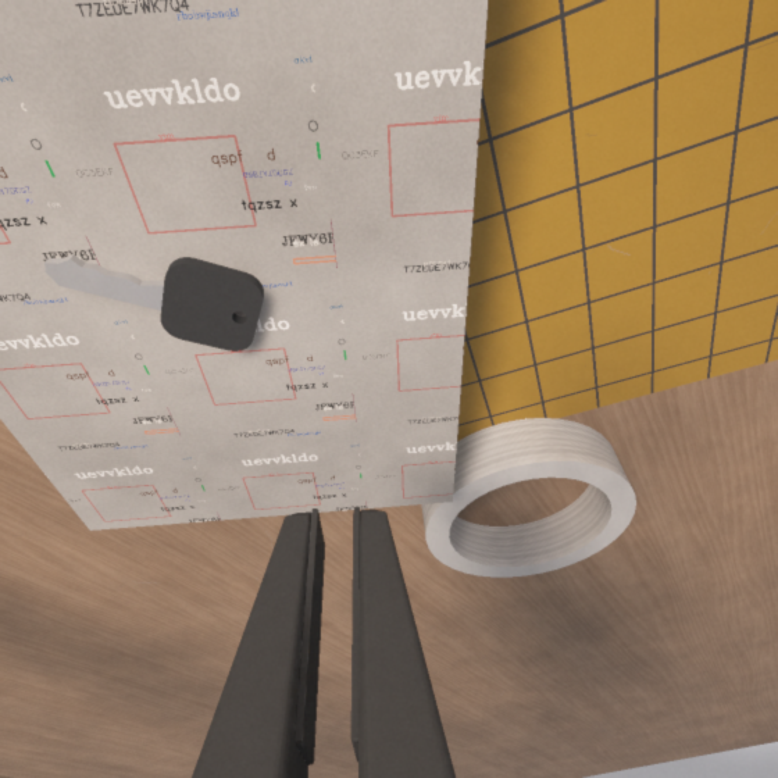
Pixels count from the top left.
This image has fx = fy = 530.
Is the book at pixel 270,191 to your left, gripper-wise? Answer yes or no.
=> Yes.
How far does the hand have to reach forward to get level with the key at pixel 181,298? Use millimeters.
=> 56 millimeters.
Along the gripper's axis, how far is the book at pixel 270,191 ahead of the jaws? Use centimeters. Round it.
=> 6 centimeters.
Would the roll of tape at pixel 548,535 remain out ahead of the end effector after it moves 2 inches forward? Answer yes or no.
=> Yes.
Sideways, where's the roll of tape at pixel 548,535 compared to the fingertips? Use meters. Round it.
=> Right by 0.10 meters.
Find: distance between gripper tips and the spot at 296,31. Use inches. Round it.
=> 4 inches.
